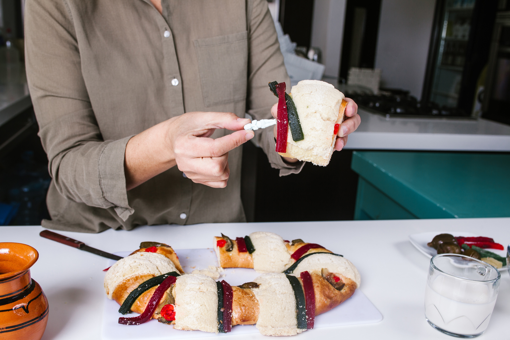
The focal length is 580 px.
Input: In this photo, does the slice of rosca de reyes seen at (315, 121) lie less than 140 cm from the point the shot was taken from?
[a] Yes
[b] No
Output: a
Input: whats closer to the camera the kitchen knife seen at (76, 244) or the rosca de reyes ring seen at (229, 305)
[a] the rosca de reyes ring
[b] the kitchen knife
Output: a
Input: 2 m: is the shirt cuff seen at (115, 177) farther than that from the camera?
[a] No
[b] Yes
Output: a
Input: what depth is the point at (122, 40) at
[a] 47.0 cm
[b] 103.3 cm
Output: b
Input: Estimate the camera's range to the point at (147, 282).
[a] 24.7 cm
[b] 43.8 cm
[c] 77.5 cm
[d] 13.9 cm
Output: c
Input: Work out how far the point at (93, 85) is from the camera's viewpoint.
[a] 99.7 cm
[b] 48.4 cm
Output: a
